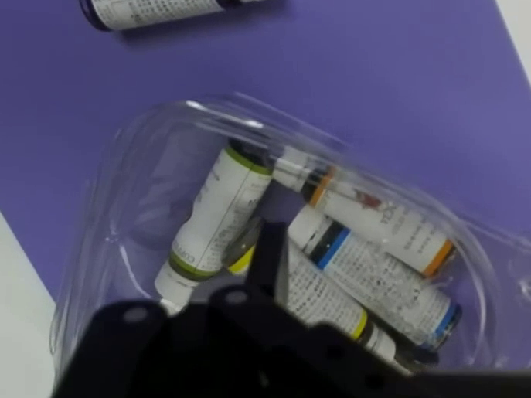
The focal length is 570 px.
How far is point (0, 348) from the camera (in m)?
0.326
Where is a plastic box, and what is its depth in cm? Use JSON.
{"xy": [514, 285], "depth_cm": 17.6}
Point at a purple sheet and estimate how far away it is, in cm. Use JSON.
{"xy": [376, 53], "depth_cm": 22.8}
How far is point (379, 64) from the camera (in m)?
0.229
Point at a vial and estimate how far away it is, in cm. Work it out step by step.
Location: (383, 284)
Opposite edges: (295, 218), (450, 333)
Size in the image = √((450 − 295)² + (333 − 218)²) = 193 px
Real size ≈ 7.9 cm
Distance from the camera = focal length × real size / size in the image = 570 × 7.9 / 193 = 23.3 cm
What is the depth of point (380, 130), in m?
0.237
